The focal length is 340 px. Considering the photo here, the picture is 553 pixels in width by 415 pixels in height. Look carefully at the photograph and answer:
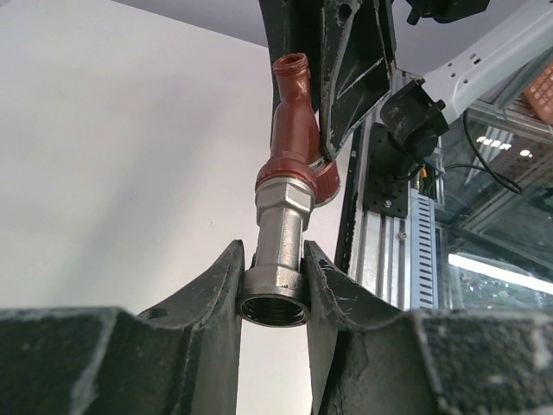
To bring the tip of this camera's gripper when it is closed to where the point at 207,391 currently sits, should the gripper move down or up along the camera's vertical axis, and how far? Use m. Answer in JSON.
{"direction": "down", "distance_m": 0.021}

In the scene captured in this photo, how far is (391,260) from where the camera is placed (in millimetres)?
479

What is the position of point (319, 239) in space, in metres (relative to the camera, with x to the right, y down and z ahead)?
(0.057, 0.044, 0.480)

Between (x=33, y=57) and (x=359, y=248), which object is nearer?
(x=359, y=248)

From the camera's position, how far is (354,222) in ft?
1.657

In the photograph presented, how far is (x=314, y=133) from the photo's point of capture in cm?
18.4

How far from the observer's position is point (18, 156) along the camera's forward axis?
464 mm

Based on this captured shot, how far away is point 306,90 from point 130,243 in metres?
0.329

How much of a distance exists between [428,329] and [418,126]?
0.467m

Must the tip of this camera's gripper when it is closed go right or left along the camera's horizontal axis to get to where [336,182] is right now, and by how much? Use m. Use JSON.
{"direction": "right", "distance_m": 0.038}

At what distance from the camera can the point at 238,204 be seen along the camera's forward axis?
48.7 centimetres

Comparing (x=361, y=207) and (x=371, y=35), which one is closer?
(x=371, y=35)

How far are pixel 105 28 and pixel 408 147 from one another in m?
0.613

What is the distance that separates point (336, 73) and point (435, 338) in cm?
18.4

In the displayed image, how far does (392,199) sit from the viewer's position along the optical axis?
0.530 metres

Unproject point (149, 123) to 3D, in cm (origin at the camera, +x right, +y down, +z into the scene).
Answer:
(-20.8, -13.7, 54.1)

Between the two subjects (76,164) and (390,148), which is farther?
(390,148)

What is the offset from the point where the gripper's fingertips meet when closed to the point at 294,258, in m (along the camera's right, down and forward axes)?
(0.008, -0.001, -0.028)

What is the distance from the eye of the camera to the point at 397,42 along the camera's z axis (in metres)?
0.715

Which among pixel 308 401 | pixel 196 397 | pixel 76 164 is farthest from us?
pixel 76 164

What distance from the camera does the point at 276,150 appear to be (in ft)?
0.540

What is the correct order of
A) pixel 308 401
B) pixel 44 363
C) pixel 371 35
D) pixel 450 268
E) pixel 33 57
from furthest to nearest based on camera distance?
pixel 33 57 > pixel 450 268 > pixel 308 401 > pixel 371 35 > pixel 44 363

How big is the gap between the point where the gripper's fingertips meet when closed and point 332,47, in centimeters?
11.9

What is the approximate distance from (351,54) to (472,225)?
3.274 feet

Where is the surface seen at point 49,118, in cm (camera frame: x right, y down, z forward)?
(-35.2, -13.8, 51.0)

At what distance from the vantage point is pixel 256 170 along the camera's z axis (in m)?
0.527

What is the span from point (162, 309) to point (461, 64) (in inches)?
19.19
